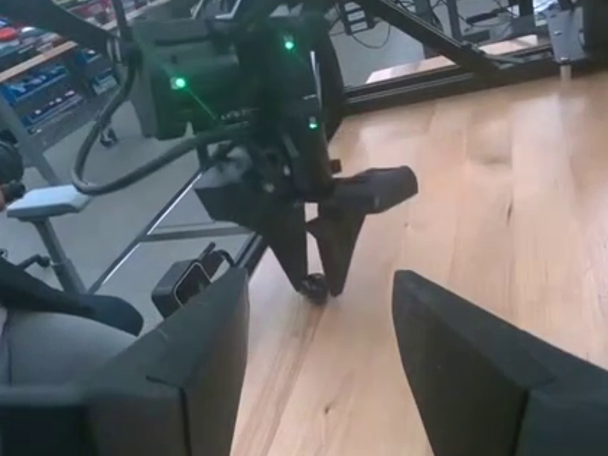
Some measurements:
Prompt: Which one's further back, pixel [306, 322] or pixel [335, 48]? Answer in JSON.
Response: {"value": "pixel [335, 48]"}

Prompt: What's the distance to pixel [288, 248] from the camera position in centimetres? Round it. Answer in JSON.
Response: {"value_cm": 39}

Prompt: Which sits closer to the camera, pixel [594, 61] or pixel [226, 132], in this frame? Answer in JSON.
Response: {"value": "pixel [226, 132]"}

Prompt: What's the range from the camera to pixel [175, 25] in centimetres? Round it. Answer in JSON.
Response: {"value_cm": 30}

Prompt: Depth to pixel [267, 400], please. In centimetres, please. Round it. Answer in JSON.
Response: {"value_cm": 33}

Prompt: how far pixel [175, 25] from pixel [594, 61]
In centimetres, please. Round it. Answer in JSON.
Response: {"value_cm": 52}

